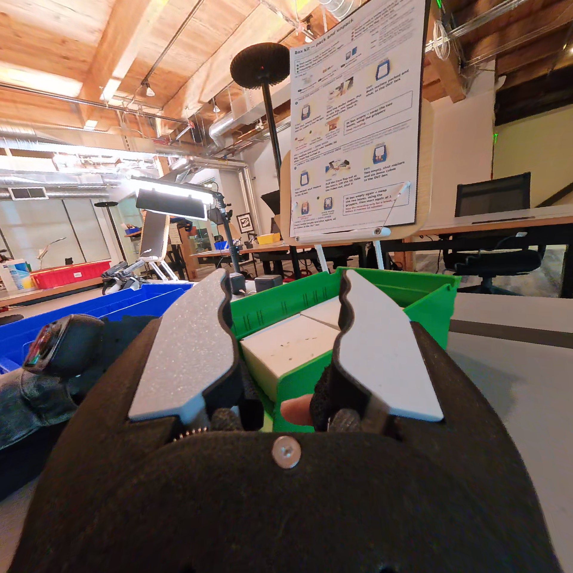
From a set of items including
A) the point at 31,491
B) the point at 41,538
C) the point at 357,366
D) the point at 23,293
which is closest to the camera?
the point at 41,538

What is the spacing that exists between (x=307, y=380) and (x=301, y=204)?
0.47m

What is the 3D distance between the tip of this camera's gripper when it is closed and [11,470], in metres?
0.33

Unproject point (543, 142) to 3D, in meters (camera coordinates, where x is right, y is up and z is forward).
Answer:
(5.116, 2.862, 4.778)

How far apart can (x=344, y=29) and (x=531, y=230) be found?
1.36 meters

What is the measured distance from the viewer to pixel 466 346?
0.33 metres

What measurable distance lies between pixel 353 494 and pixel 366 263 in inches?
87.02

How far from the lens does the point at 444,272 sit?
284.6 centimetres

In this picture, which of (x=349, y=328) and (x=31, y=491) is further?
(x=31, y=491)

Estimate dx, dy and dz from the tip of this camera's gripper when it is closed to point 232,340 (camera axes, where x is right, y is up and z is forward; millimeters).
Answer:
(-18, -27, -63)

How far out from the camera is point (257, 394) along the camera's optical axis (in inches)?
11.11

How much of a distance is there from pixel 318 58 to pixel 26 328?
817 millimetres

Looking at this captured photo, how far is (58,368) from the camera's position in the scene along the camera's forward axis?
16.4cm

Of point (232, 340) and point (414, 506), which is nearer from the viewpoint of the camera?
point (414, 506)

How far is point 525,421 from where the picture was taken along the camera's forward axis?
213mm

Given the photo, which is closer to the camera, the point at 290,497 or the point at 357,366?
the point at 290,497

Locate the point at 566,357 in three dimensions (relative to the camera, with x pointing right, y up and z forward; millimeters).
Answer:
(328, -83, 282)

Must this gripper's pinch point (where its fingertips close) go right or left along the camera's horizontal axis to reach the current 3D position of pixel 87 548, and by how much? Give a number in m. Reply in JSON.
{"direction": "left", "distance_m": 0.031}

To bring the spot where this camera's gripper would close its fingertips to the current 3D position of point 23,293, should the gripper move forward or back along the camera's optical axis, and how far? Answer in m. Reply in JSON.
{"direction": "forward", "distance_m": 1.314}

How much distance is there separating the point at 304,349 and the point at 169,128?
5.87 metres

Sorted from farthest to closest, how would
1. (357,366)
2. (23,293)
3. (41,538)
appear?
(23,293)
(357,366)
(41,538)

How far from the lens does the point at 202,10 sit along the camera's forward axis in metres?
2.79

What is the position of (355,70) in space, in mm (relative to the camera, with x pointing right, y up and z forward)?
(135, 425, 473)

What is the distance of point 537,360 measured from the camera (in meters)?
0.28

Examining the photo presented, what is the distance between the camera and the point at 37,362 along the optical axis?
0.531 feet

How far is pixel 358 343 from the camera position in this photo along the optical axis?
0.265ft

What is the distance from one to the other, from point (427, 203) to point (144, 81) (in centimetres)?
507.5
